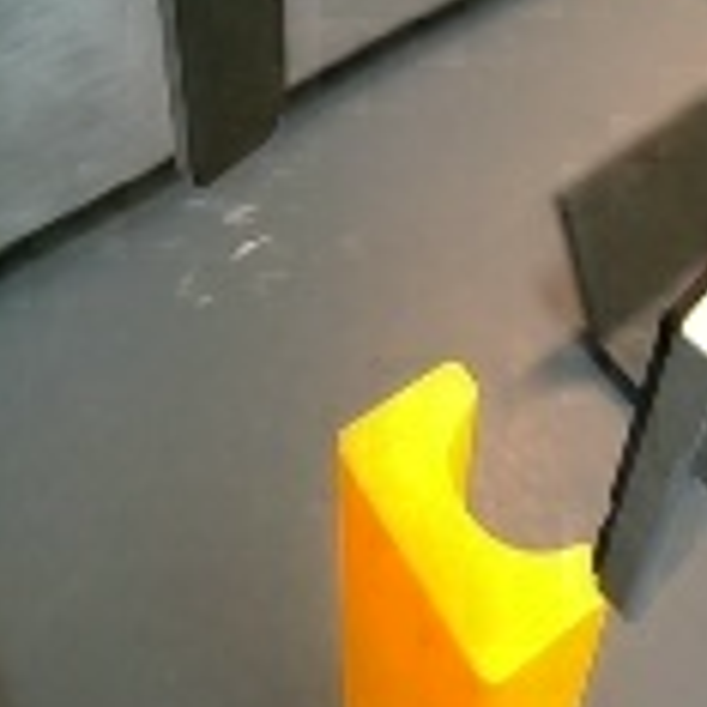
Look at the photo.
Which is the more distant of the spot at pixel (21, 589) and the spot at pixel (522, 57)? -> The spot at pixel (522, 57).
i need the depth for the spot at pixel (691, 196)
Roughly is fine. -> ~338 mm.
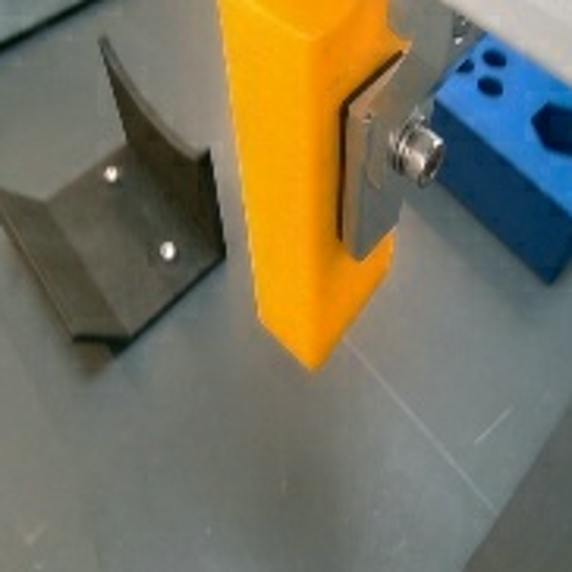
Which is the more distant of the spot at pixel (435, 444) and the spot at pixel (306, 111)? -> The spot at pixel (435, 444).
i need the depth for the spot at pixel (372, 36)
Roughly is fine. -> ~120 mm.
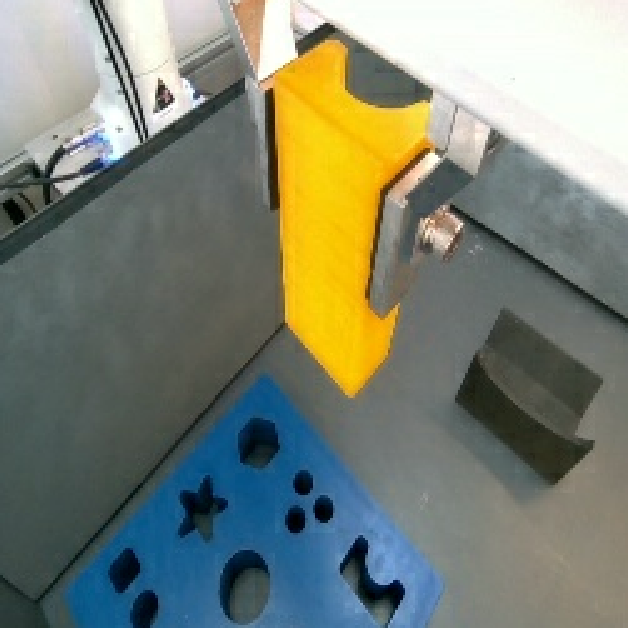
Which is the more distant of the spot at pixel (233, 419) and the spot at pixel (178, 581)? -> The spot at pixel (233, 419).
i need the depth for the spot at pixel (43, 31)
Roughly is fine. -> ~721 mm.
